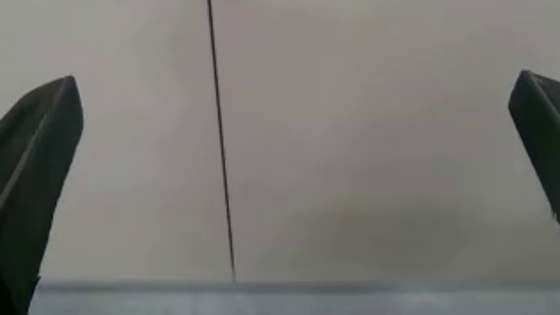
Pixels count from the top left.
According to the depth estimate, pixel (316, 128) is fifty-three centimetres from the camera.
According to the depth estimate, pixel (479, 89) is fifty centimetres from the camera.
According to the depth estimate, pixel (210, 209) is sixty-two centimetres from the camera.
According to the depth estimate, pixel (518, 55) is forty-eight centimetres from the camera.
